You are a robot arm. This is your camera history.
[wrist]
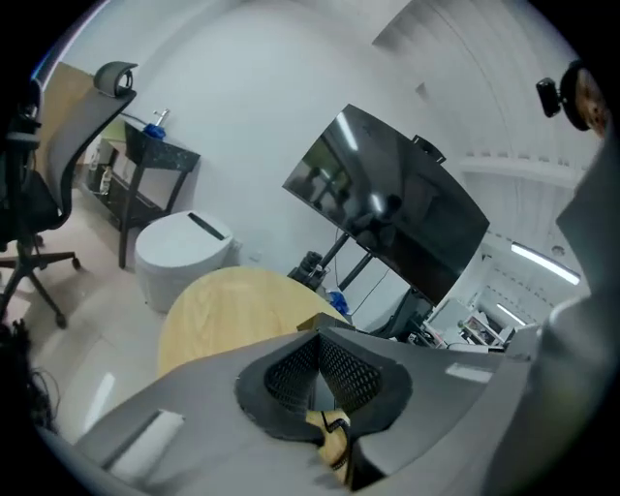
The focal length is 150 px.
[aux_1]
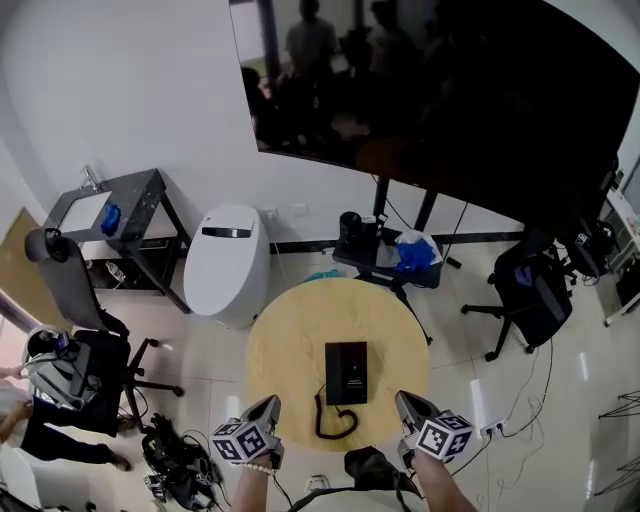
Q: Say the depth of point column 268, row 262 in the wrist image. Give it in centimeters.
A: ~114.9cm
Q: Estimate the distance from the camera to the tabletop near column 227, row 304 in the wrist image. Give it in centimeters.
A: ~25.5cm
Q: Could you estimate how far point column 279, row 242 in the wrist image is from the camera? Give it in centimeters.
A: ~110.8cm
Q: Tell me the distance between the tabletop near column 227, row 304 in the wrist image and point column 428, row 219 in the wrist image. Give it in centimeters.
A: ~93.0cm
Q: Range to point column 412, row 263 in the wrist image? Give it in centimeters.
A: ~70.8cm
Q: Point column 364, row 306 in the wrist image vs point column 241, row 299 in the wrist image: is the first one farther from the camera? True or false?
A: true
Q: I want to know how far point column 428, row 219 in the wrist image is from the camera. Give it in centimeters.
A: ~65.8cm
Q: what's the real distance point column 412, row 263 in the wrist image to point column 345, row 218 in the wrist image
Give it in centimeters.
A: ~44.4cm
